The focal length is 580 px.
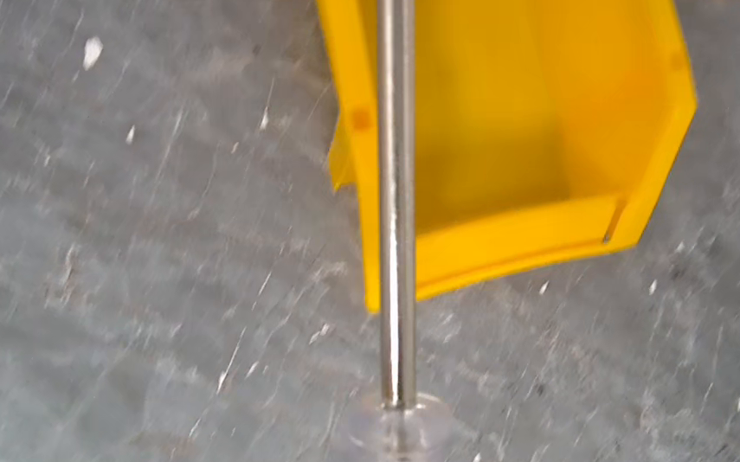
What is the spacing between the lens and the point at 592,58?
0.237 metres

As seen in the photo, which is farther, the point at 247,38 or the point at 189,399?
the point at 247,38

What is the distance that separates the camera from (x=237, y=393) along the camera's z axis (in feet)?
0.776

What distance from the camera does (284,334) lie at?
0.243 m

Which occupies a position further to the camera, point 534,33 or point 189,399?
point 534,33

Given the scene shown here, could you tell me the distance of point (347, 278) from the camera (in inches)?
9.87

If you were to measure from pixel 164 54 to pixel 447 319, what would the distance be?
15.8 centimetres

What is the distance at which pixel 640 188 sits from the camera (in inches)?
8.66

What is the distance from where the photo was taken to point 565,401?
0.839 feet

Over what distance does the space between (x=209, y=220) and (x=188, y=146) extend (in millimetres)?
30

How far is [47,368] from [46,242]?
46 millimetres

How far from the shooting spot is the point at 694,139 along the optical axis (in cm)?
28.5

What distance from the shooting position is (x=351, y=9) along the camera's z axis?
7.41 inches

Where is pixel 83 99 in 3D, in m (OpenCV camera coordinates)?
(-0.114, -0.047, 0.247)

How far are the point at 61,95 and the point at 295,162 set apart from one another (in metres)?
0.095

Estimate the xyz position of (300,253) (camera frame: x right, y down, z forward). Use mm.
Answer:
(-29, 10, 249)

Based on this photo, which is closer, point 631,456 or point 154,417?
point 154,417
